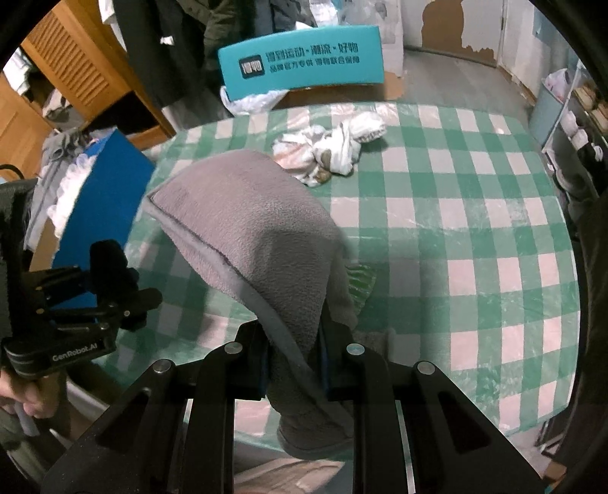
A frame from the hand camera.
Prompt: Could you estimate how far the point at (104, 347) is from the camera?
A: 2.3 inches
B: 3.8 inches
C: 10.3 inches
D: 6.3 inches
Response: B

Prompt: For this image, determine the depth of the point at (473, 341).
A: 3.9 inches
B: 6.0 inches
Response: B

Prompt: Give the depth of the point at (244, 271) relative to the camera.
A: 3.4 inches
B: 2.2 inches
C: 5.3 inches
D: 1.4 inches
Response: A

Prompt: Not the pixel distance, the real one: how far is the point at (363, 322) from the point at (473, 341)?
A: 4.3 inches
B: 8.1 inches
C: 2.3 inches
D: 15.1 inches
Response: A

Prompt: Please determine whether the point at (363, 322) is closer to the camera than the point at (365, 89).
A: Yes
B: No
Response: A

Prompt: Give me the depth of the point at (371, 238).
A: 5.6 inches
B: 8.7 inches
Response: B

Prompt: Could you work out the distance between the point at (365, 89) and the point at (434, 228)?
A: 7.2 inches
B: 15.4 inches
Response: B

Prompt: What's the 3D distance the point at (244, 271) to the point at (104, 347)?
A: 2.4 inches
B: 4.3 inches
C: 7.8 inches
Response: B

